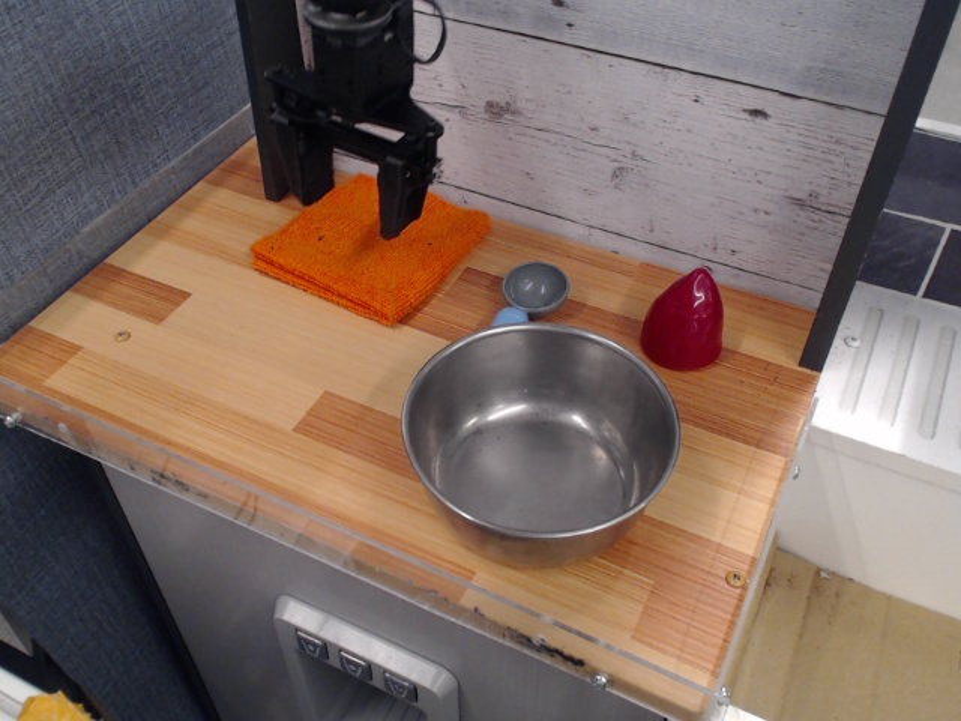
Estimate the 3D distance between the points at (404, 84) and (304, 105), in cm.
5.3
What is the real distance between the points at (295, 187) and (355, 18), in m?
0.112
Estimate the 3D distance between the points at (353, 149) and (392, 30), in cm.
6.2
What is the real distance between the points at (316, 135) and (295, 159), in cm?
1.7
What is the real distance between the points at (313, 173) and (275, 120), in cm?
3.3
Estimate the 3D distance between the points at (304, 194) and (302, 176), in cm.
1.1
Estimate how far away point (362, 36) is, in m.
0.402
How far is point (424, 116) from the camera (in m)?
0.435
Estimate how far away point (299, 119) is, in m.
0.461
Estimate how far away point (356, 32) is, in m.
0.400
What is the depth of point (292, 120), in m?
0.459
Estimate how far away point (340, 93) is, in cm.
43.0
